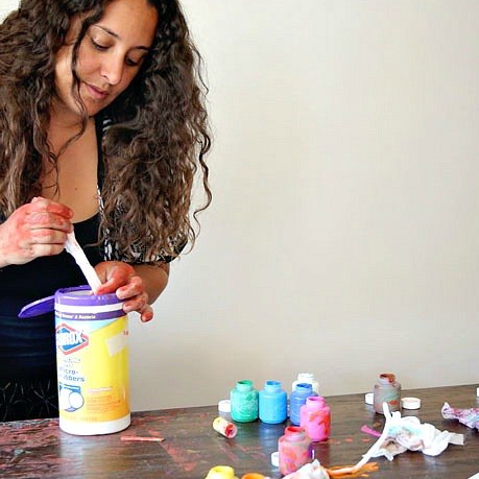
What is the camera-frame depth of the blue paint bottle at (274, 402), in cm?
134.1
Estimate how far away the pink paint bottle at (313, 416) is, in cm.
125.5
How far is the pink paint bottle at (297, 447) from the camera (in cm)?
111.5
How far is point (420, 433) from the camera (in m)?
1.229
